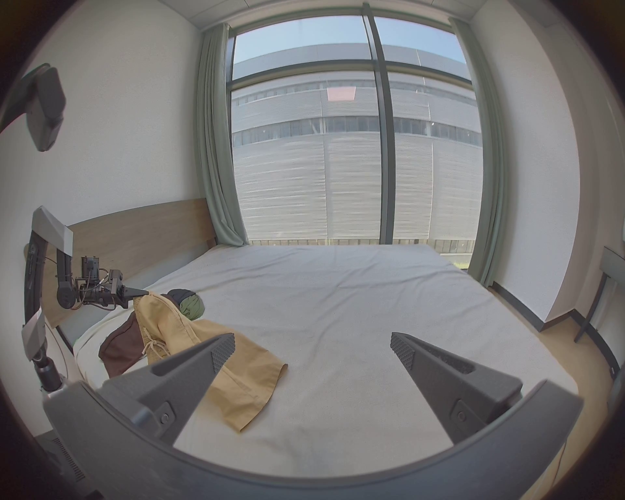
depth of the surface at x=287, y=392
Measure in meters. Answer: approx. 0.33 m
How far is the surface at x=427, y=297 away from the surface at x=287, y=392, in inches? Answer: approx. 25 in
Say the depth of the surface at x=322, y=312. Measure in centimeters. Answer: approx. 62 cm
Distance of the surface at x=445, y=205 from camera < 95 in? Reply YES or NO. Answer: YES
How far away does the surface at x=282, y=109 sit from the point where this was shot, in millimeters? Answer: approx. 1230 mm
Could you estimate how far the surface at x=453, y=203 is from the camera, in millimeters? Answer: approx. 1192 mm
